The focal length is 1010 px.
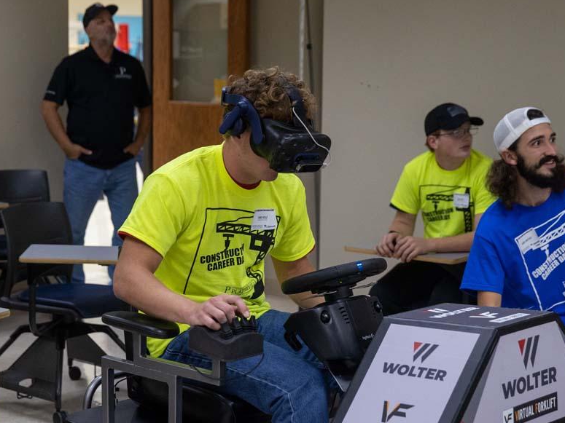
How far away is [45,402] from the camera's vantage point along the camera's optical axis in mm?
4498

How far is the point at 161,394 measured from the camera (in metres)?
2.50

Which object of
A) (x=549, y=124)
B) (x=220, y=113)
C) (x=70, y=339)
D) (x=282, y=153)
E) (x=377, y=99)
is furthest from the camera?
(x=220, y=113)

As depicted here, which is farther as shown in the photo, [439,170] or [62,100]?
[62,100]

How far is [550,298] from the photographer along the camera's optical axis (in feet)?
10.7

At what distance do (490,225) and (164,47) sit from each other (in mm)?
4469

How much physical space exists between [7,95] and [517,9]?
3275 mm

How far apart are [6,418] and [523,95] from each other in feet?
10.1

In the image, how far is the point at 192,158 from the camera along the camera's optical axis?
8.29 feet

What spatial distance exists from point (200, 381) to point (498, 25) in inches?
145

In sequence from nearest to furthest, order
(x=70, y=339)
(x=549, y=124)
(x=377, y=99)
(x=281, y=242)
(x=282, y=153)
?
(x=282, y=153) < (x=281, y=242) < (x=549, y=124) < (x=70, y=339) < (x=377, y=99)

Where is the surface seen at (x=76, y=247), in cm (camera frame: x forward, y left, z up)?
(439, 90, -16)

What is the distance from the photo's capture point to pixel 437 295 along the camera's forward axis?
14.1ft

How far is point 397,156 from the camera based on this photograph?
5847 millimetres

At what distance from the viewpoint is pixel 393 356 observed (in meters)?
1.94

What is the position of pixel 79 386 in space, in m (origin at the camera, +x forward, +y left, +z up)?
(4.71, 0.96, -0.83)

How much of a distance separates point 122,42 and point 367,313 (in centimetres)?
1206

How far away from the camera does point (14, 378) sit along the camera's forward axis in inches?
175

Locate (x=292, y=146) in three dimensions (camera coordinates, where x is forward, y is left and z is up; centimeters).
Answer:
(233, -2, 15)

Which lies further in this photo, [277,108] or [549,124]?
[549,124]

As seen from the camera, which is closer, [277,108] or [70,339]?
[277,108]

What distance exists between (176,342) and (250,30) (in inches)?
188

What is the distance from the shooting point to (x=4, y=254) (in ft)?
19.0
